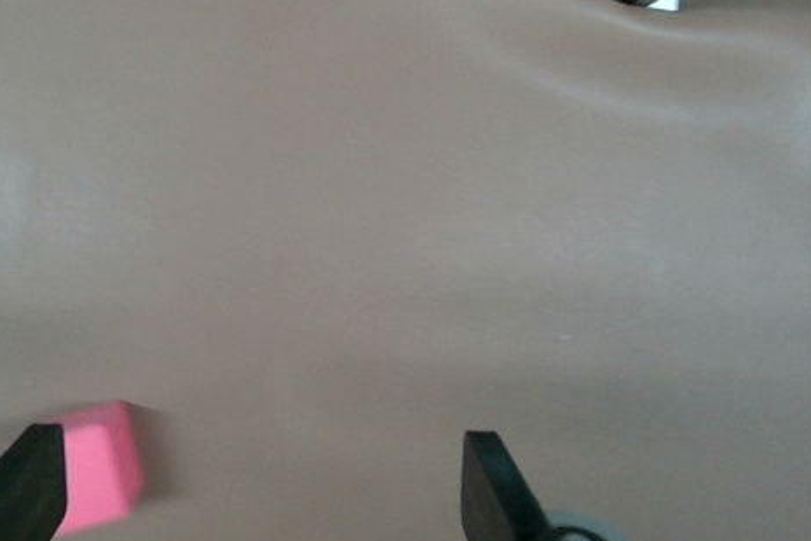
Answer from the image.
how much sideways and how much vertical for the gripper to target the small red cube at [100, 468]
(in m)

0.117 m left, 0.117 m down

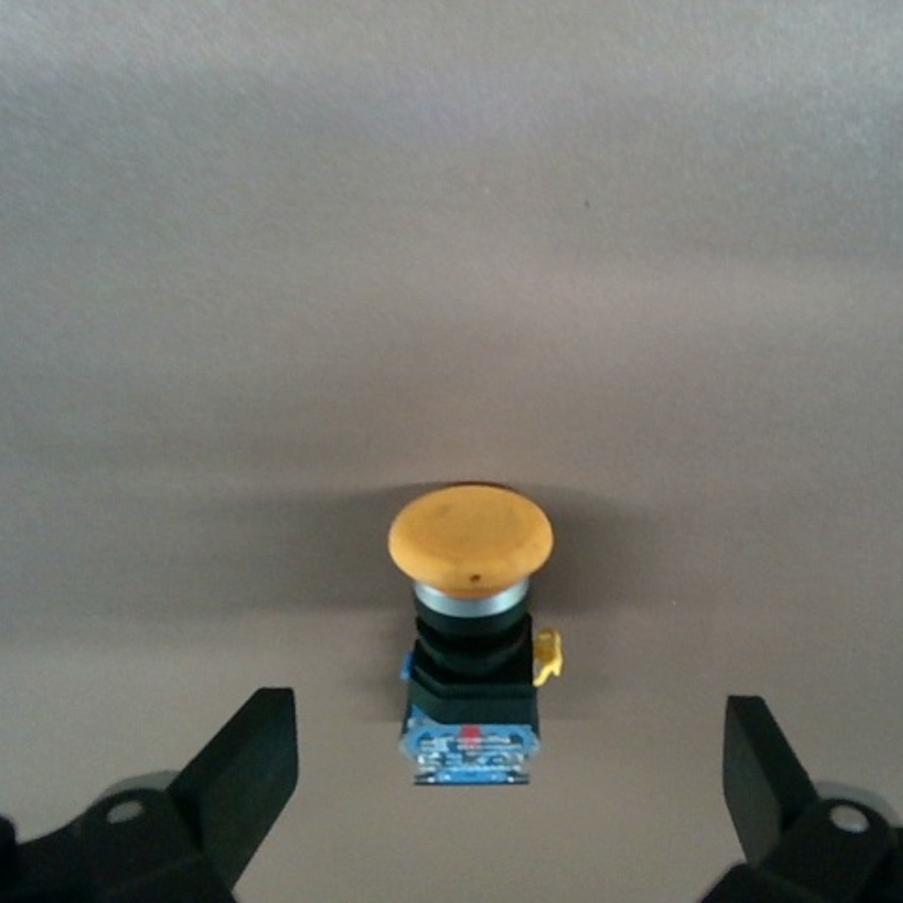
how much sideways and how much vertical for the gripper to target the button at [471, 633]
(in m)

0.011 m left, 0.019 m up

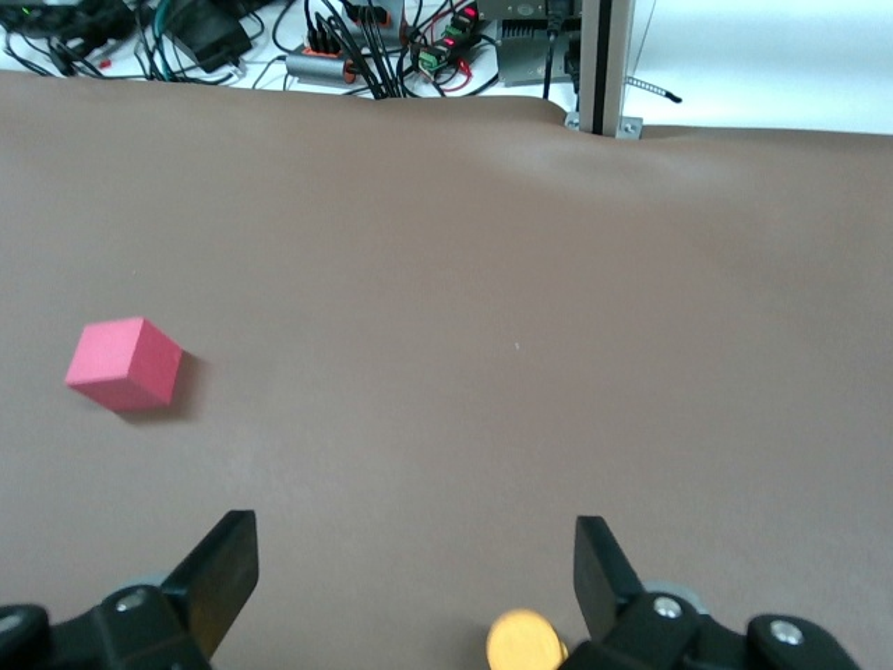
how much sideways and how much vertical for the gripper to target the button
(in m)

0.048 m right, 0.107 m down

